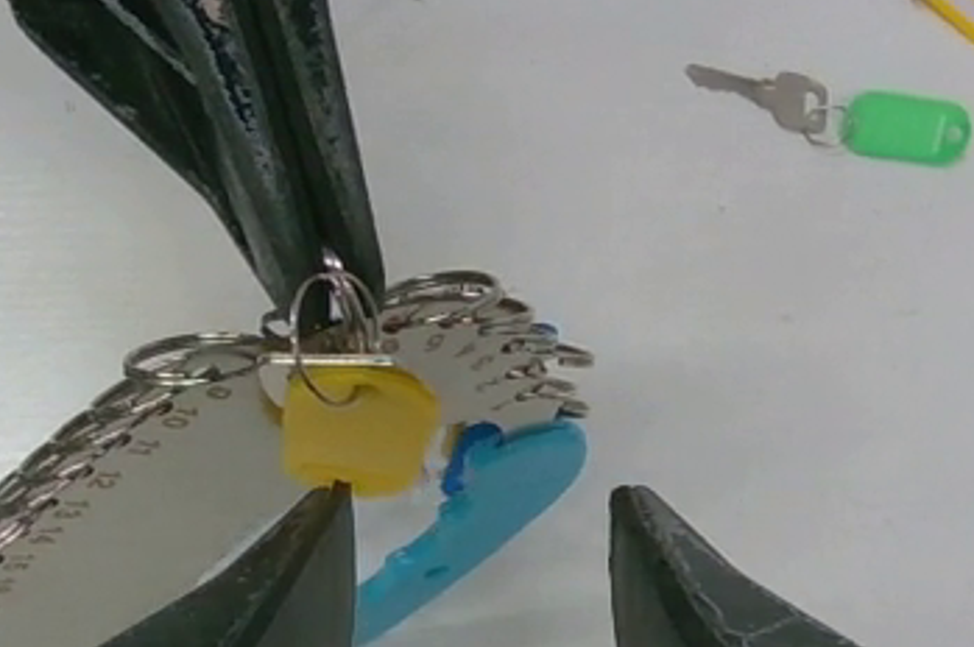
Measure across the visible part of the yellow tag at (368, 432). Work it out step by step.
Actual span: about 2.2 cm
Edge pixels: (283, 432), (436, 432)
Apparent span = 436 - 283 = 153 px
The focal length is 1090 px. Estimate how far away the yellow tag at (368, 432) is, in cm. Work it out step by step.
Distance = focal length * actual span / apparent span = 1090 * 2.2 / 153 = 15.7 cm
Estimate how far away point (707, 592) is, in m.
0.102
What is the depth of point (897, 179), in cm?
38.3
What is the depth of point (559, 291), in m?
0.341
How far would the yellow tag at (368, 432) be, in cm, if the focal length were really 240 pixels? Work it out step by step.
Distance = focal length * actual span / apparent span = 240 * 2.2 / 153 = 3.5 cm
